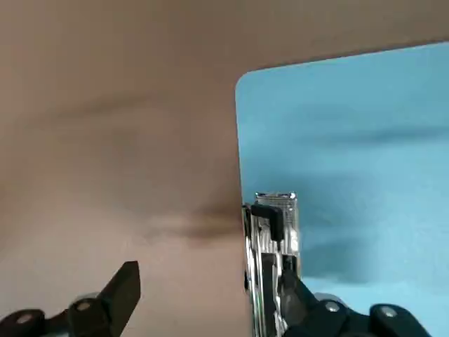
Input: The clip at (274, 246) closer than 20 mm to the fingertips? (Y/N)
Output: N
